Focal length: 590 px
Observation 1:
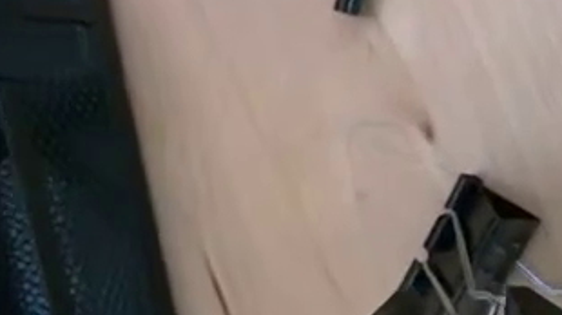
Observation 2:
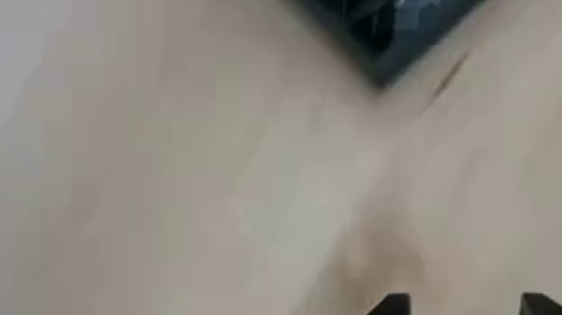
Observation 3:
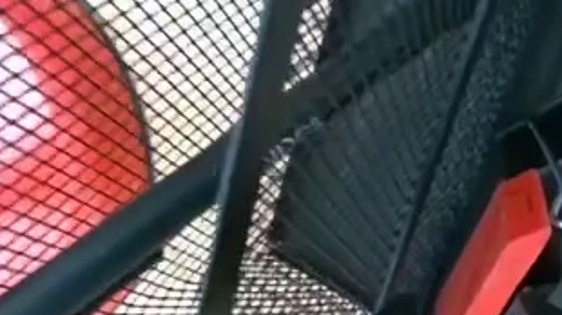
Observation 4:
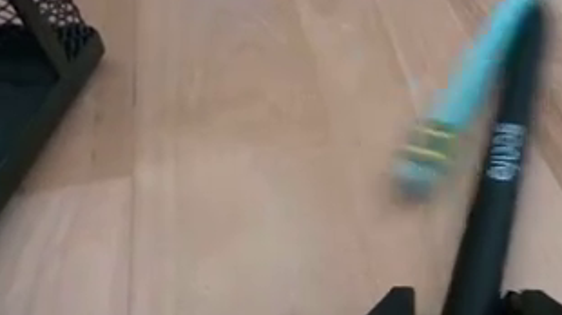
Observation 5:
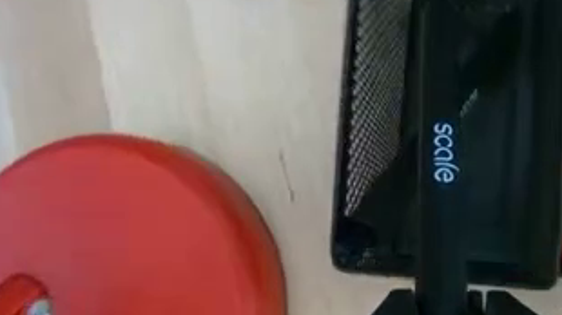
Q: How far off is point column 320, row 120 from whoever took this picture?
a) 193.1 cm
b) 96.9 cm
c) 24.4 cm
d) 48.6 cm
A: c
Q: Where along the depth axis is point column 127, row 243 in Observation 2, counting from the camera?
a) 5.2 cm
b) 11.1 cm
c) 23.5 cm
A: c
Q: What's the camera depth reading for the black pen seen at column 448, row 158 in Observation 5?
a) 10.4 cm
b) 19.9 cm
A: a
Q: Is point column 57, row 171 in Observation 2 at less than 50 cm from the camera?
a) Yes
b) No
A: a
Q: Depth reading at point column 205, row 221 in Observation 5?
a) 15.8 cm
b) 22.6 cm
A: b
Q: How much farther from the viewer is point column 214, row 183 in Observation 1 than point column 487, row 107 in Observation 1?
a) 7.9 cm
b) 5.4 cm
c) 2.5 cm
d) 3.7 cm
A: b
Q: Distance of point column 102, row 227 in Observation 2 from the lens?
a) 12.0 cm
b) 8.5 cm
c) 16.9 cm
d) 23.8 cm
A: d
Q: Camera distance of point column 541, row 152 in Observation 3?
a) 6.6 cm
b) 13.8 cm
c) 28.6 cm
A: b
